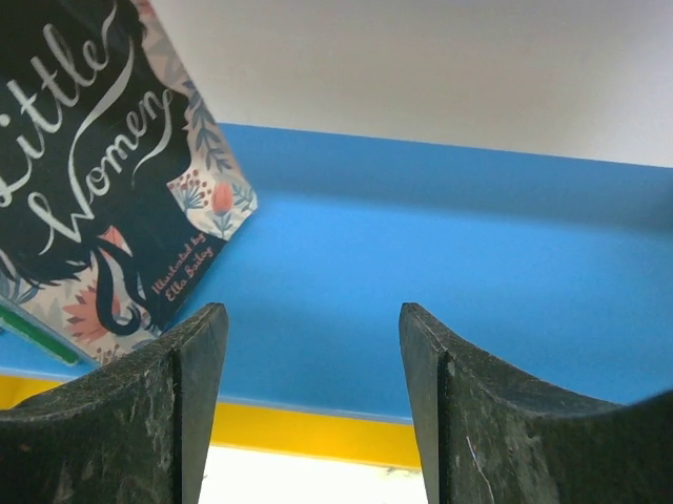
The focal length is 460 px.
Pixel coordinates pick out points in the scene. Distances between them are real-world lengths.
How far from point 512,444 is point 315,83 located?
397mm

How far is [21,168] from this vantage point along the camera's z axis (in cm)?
16.6

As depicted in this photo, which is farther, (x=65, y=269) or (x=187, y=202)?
(x=187, y=202)

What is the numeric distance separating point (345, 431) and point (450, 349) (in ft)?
0.90

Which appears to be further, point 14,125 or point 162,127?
point 162,127

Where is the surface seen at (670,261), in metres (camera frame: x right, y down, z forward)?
(0.210, 0.006, 0.286)

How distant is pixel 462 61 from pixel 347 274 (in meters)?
0.23

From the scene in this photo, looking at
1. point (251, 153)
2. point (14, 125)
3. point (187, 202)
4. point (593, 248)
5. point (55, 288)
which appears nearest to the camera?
point (14, 125)

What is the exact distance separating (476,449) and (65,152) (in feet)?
0.60

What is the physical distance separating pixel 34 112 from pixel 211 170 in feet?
0.31

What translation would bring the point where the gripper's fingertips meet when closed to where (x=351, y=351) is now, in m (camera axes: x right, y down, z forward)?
(0.017, 0.034, 0.097)

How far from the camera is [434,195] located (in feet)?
1.01

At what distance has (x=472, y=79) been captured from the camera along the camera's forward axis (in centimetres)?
39.2

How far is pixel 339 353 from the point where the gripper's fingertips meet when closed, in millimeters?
103

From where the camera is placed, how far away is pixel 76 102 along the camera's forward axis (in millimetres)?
180

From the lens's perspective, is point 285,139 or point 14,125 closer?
point 14,125

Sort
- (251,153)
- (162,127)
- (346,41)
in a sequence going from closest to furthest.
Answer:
(162,127) → (251,153) → (346,41)

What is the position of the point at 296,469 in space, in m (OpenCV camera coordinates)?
(-0.031, 0.165, 0.341)

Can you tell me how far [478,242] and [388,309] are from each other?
7.7cm

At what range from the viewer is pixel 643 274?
0.28 metres

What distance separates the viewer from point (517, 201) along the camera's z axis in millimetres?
308

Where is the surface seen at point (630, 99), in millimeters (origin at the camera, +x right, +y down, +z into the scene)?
(254, -132, 394)

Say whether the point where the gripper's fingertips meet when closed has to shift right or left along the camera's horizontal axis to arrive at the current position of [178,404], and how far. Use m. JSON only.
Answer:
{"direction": "left", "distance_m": 0.026}

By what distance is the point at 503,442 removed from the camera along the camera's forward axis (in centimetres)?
6.2

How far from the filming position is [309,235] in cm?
28.6

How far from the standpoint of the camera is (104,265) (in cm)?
20.5

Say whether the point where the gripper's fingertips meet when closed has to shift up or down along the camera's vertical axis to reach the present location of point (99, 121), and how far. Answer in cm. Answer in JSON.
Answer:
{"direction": "up", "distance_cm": 7.4}
